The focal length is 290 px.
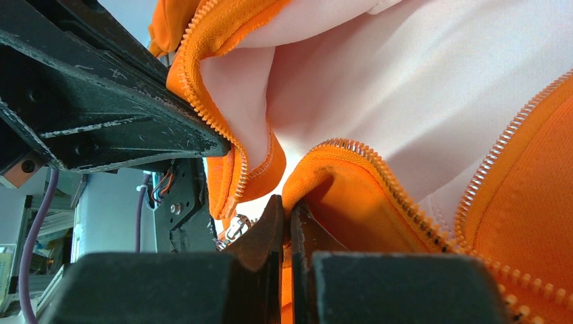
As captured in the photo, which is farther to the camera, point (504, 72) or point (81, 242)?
point (81, 242)

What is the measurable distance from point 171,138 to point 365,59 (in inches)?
5.72

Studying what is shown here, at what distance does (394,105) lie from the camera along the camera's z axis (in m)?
0.186

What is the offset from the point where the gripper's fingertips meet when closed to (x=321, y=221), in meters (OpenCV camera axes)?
(0.014, 0.006, -0.024)

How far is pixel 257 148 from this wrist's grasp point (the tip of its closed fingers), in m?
0.032

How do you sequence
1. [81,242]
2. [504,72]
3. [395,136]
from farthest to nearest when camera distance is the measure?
[81,242], [395,136], [504,72]

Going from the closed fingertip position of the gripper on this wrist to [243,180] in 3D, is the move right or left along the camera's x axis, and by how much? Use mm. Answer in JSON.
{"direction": "left", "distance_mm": 22}

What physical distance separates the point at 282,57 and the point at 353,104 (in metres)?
0.102

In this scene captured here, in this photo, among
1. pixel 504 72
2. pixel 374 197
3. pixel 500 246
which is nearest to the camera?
pixel 374 197

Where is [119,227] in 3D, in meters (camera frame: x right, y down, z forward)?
(-0.293, 0.106, 0.499)

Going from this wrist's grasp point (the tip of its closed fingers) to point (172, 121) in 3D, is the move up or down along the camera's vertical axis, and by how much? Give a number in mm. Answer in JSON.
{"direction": "up", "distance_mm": 38}

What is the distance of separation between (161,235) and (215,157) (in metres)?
0.272

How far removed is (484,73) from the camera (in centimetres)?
15.3

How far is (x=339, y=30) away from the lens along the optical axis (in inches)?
9.05

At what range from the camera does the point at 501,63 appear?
0.486 feet

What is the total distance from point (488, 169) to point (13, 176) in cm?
21.5

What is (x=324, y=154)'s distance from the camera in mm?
108

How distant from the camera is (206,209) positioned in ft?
1.047

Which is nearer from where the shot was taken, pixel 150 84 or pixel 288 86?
pixel 150 84

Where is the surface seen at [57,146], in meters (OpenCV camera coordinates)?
(-0.109, -0.009, 0.136)

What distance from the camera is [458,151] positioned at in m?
0.155

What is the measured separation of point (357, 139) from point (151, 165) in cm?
26.8

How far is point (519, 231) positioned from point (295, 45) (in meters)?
0.217

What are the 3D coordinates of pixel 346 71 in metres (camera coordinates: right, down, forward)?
(0.043, -0.070, 0.218)

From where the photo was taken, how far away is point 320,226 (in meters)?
0.100

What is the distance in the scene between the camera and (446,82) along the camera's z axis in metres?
0.165

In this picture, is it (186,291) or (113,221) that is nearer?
(186,291)
